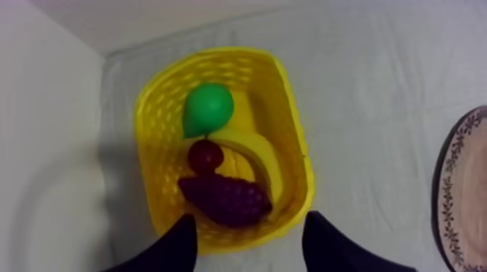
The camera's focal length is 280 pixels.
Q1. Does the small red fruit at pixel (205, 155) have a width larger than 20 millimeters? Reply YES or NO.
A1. YES

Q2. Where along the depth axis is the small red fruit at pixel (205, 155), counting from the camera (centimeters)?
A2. Approximately 37.7 centimeters.

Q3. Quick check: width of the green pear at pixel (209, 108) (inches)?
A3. Just about 2.7 inches.

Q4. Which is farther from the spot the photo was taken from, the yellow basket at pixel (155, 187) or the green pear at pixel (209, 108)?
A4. The green pear, it's more distant.

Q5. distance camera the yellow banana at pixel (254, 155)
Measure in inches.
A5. Estimated at 15.1 inches.

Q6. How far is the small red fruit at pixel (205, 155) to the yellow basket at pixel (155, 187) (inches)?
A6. Roughly 3.4 inches.

